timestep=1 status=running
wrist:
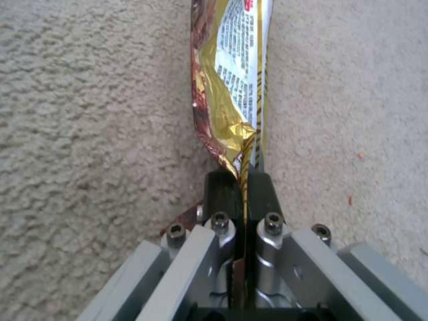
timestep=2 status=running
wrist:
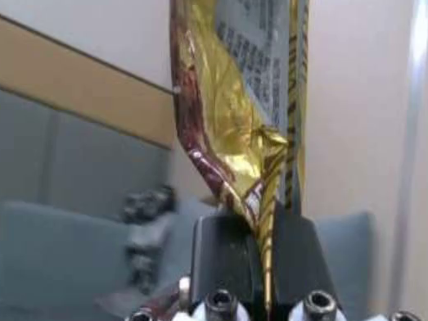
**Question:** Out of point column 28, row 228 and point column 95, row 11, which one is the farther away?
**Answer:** point column 95, row 11

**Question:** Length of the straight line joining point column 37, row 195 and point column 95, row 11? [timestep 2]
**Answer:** 66.4 centimetres

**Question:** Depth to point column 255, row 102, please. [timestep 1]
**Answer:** 12.3 centimetres

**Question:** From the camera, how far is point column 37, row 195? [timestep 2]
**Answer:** 169.5 centimetres

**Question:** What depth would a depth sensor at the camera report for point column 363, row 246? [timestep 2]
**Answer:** 108.4 centimetres

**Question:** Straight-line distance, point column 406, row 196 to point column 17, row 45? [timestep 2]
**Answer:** 151.3 centimetres

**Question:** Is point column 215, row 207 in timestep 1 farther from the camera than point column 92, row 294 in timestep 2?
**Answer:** no

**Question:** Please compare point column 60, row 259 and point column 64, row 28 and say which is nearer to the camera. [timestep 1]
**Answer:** point column 60, row 259

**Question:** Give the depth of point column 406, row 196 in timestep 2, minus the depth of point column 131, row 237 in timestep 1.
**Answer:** 98.3 centimetres

